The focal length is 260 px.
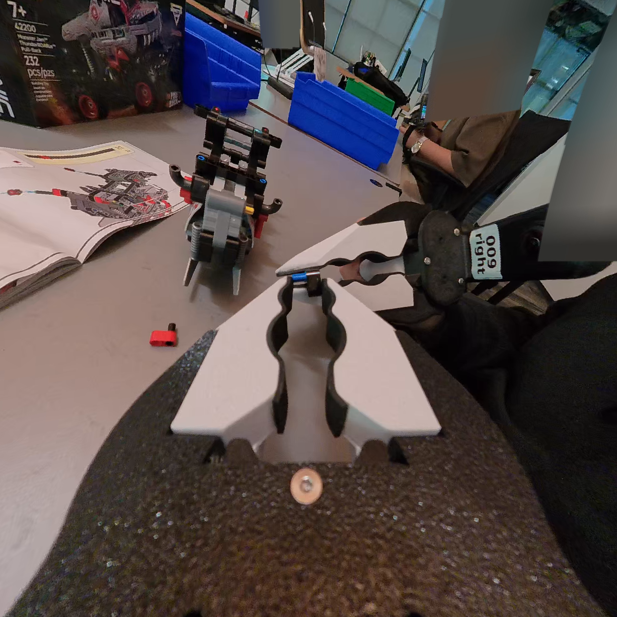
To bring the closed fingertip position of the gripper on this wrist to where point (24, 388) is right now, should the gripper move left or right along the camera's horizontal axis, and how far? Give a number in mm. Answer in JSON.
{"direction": "left", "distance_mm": 147}

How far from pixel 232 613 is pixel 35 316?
20.1 cm

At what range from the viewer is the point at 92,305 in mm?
176

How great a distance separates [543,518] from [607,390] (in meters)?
0.20

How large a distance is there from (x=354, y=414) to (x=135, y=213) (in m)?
0.27

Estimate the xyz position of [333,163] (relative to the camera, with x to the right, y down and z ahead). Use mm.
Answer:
(58, -334, 594)

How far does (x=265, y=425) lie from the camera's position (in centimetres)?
7.0

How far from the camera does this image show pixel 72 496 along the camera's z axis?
4.58 inches

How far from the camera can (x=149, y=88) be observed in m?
0.38

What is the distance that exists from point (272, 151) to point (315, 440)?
0.52 meters

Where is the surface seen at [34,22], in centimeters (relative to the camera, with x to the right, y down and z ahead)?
(-25.1, -26.2, 23.7)

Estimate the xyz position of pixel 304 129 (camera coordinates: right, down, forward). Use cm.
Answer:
(-1.0, -46.9, 67.7)

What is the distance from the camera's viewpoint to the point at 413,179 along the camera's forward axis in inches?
47.30

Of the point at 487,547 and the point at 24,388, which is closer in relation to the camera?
the point at 487,547

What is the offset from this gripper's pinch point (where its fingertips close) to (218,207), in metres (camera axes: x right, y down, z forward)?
(-0.056, -0.049, 0.009)

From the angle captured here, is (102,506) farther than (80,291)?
No

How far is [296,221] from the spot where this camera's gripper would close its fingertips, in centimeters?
23.0

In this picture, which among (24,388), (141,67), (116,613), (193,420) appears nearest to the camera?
(116,613)

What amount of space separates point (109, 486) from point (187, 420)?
0.02 m

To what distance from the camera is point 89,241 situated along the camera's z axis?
196mm

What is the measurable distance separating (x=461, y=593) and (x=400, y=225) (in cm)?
18.8

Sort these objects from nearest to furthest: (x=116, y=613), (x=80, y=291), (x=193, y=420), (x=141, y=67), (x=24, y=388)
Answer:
(x=116, y=613) → (x=193, y=420) → (x=24, y=388) → (x=80, y=291) → (x=141, y=67)

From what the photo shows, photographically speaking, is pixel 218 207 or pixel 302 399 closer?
pixel 218 207

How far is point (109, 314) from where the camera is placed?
176 mm

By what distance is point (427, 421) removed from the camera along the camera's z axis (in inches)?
2.60

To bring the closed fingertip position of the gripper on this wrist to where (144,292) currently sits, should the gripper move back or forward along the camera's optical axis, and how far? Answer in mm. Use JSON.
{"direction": "forward", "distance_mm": 45}

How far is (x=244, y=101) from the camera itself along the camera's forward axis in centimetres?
58.0
